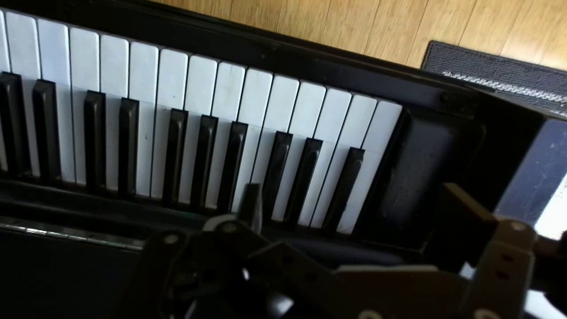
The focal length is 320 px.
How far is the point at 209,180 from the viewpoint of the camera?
12.54 inches

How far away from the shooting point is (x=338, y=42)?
39.96 inches

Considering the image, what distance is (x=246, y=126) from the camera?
0.295 metres

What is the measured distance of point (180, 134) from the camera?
28.8 centimetres

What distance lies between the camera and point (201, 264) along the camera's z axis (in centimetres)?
11.1

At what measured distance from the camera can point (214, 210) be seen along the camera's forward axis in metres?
0.332

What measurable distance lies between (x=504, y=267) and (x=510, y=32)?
1138 millimetres

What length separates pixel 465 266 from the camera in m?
0.301

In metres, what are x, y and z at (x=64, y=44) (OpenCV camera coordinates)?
(-0.177, -0.093, 0.261)

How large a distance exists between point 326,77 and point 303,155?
0.074 meters

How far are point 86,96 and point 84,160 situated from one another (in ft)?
0.216

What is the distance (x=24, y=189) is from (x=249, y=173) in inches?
8.09

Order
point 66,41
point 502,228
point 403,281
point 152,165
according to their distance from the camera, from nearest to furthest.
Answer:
point 403,281
point 502,228
point 66,41
point 152,165

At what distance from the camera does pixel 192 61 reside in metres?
0.269

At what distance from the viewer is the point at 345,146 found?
12.06 inches

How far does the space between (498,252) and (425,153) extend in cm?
22.0

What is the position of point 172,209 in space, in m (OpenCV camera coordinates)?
(-0.112, 0.048, 0.322)

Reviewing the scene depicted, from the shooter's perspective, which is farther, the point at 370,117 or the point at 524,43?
the point at 524,43

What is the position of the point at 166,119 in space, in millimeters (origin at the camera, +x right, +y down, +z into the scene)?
(-106, -37, 290)

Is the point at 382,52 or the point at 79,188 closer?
the point at 79,188

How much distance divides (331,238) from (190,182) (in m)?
0.154

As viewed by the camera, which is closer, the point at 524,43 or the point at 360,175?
the point at 360,175

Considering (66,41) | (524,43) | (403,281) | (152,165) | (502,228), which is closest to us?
(403,281)
